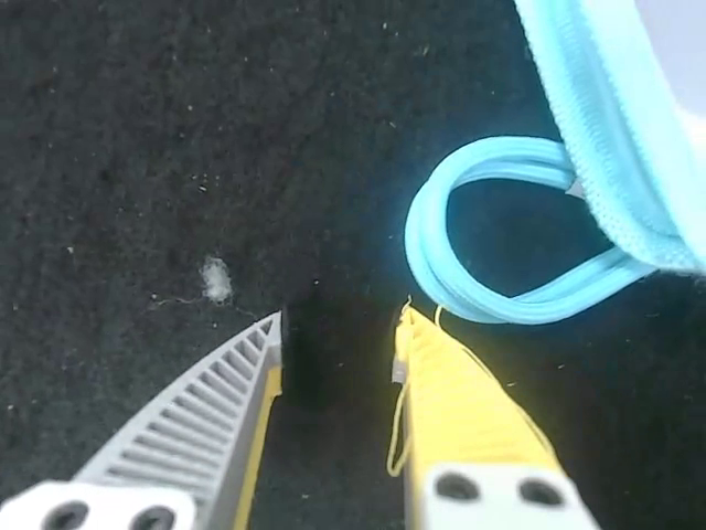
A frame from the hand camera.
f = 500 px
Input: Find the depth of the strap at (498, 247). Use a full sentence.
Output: The strap at (498, 247) appears at a camera distance of 13.0 centimetres.
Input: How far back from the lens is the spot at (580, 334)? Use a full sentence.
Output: From the viewpoint of this photo, the spot at (580, 334) is 13.3 centimetres away.
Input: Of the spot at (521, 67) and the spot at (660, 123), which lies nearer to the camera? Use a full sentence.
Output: Comparing the spot at (521, 67) and the spot at (660, 123), the smaller distance from the camera belongs to the spot at (660, 123).
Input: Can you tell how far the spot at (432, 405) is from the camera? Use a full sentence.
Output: Relative to the camera, the spot at (432, 405) sits at a depth of 9.4 centimetres.
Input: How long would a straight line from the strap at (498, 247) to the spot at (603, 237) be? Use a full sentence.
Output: Measured point to point, the strap at (498, 247) and the spot at (603, 237) are 2.8 centimetres apart.
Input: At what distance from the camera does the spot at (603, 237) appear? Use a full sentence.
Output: Measured from the camera, the spot at (603, 237) is 13.1 centimetres away.
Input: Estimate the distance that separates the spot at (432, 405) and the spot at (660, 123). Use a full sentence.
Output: The spot at (660, 123) lies at a distance from the spot at (432, 405) of about 7.6 centimetres.
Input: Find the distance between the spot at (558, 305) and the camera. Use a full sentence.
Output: From where the picture was taken, the spot at (558, 305) is about 12.0 centimetres away.
